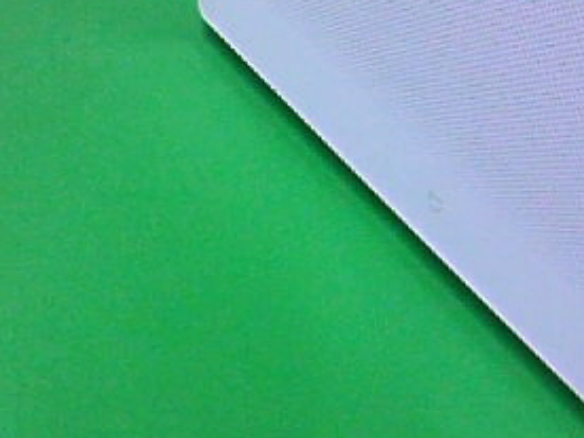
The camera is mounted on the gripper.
> please estimate depth for pixel <384, 238>
In centimeters, please.
47.5 cm
> Compare pixel <511, 216> with the white dotted panel at <576, 51>: which one is closer to the camera?
The white dotted panel at <576, 51>
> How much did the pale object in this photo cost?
The photo can't tell us what it cost.
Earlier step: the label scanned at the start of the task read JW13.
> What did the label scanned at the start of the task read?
The label read JW13.
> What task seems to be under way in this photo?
It isn't clear, as only a pale panel against a plain green surface is in view and no action can be seen.
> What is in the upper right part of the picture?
A pale, flat panel with a fine dotted texture
